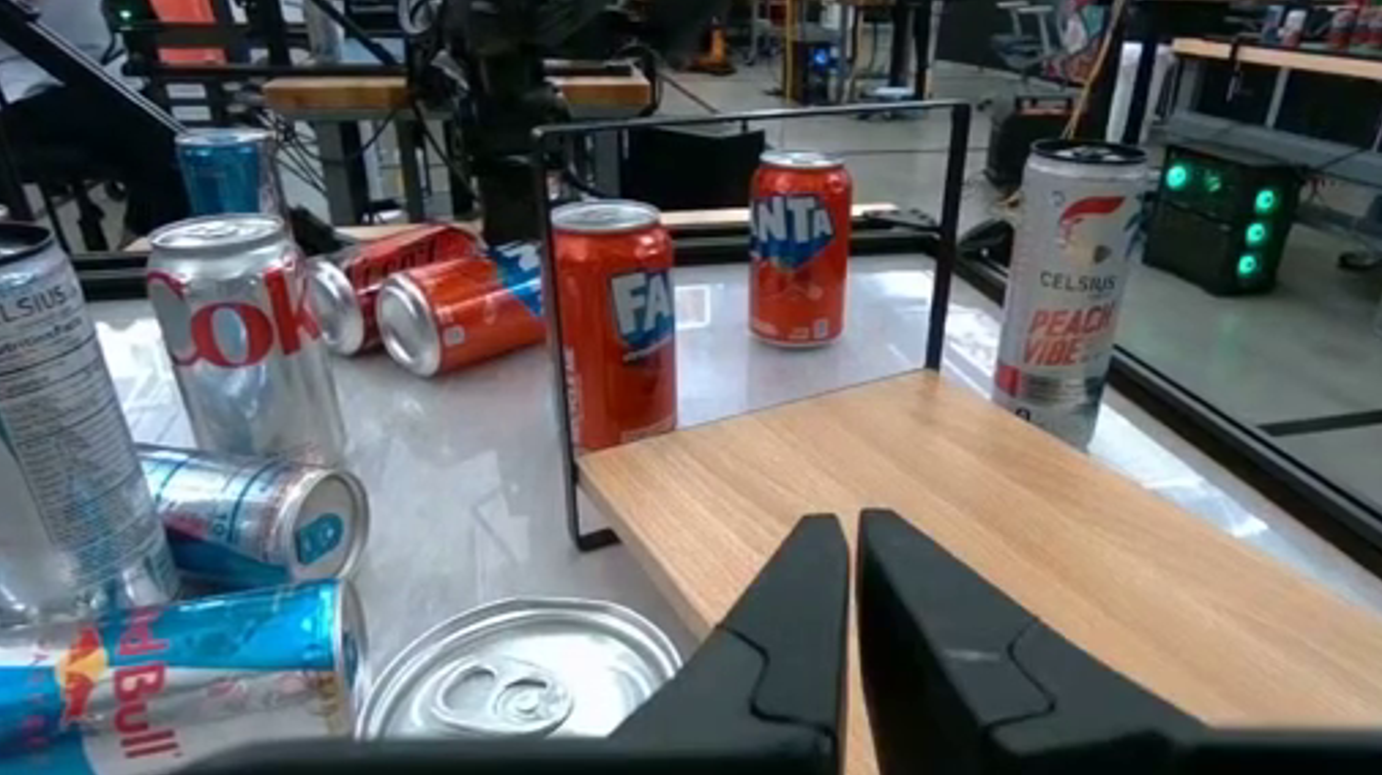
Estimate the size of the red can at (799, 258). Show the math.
Real size: about 12.5 cm
Endpoints: (798, 345), (802, 151)
Size in the image = sqrt((802 - 798)^2 + (345 - 151)^2) = 194 px
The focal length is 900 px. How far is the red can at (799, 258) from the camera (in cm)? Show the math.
Depth = focal length * real size / size in the image = 900 * 12.5 / 194 = 58.0 cm
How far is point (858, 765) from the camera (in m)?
0.234
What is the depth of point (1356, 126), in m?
3.441
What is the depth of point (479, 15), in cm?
51.2
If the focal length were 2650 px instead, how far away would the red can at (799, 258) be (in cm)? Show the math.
Depth = focal length * real size / size in the image = 2650 * 12.5 / 194 = 170.7 cm
